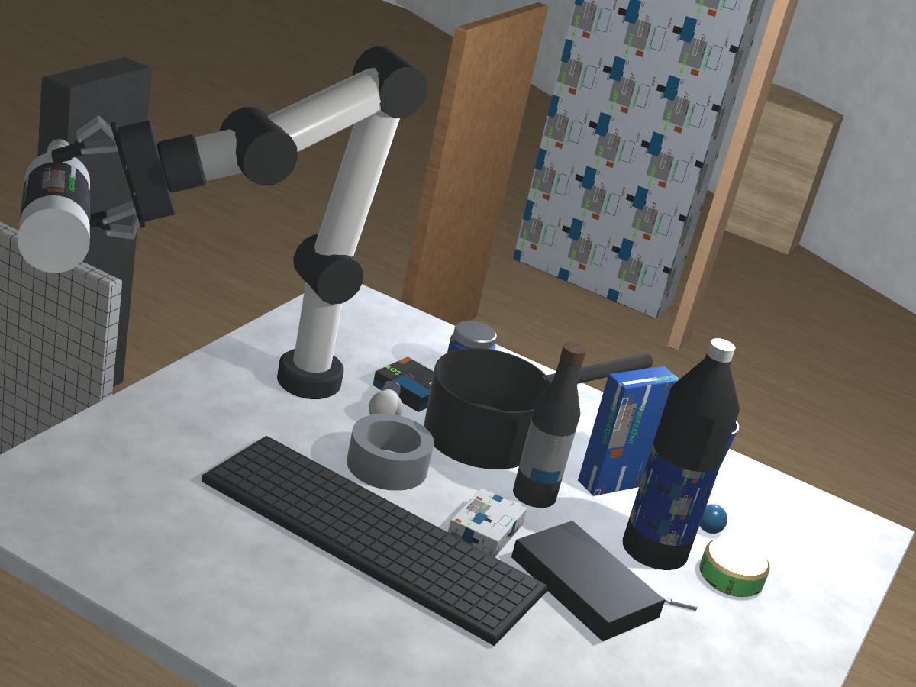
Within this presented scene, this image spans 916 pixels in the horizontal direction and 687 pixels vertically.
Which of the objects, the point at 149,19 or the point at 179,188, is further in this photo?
the point at 149,19

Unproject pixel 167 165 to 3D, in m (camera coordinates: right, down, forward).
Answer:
(-0.343, -0.210, 1.607)

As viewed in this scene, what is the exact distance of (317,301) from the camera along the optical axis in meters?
1.880

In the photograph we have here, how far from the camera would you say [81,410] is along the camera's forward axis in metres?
2.506

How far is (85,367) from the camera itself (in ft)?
8.076

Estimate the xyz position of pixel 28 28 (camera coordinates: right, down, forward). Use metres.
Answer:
(-1.724, -1.265, 5.471)

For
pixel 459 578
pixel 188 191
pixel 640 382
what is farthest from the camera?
pixel 188 191

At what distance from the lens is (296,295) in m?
3.946

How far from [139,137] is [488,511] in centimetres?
63.0

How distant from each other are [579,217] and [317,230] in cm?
83.5

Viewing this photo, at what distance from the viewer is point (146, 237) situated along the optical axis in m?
4.079

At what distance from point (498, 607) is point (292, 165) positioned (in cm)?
58.1

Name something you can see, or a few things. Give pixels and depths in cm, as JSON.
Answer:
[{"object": "can", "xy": [734, 567], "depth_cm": 172.3}, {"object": "pot", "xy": [498, 391], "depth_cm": 199.6}]

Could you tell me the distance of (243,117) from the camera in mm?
1641

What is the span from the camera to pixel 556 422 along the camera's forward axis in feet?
5.740

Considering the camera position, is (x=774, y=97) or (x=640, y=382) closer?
(x=640, y=382)

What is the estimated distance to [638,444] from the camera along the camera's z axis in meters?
1.855

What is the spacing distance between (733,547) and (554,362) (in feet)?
7.044
